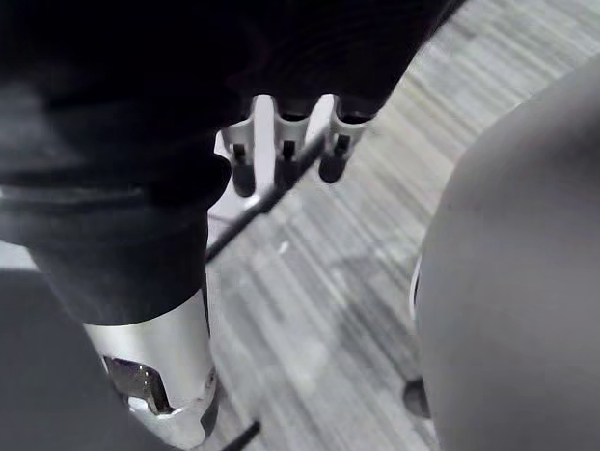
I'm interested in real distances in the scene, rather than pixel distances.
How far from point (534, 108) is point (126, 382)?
23.0 centimetres

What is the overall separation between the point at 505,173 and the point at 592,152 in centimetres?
3.5

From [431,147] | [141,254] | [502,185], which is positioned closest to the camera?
[141,254]

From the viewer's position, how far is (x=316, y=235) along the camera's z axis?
664mm

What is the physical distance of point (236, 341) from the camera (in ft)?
2.307

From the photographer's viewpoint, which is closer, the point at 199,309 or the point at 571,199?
the point at 199,309

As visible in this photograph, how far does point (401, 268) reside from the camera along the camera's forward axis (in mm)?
570

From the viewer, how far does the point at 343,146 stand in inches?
4.99

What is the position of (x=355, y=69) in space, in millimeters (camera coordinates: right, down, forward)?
(12, -35, 68)

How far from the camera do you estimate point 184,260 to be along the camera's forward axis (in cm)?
6.6

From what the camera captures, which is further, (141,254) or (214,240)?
(214,240)

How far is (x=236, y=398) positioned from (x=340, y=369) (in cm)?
27.9

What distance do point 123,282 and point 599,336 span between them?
0.157 meters

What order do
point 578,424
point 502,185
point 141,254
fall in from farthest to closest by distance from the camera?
point 502,185, point 578,424, point 141,254

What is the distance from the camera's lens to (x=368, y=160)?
24.98 inches

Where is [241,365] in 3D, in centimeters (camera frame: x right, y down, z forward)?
(-14.2, 33.9, 68.6)

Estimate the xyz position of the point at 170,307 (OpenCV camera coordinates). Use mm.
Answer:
(-31, 20, 68)

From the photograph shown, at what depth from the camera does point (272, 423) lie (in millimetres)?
625

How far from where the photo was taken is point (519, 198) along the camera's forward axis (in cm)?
14.8

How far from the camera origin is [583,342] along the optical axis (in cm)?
11.0

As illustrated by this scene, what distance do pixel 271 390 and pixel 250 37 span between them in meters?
0.719

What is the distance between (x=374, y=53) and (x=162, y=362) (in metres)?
0.089

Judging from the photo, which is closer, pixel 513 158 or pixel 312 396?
pixel 513 158
